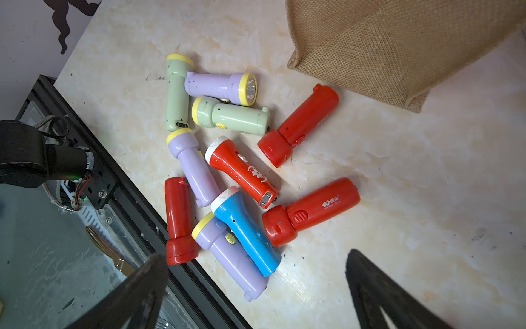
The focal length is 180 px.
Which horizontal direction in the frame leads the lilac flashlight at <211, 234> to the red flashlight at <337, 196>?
Right
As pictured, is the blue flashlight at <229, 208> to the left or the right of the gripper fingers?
Left
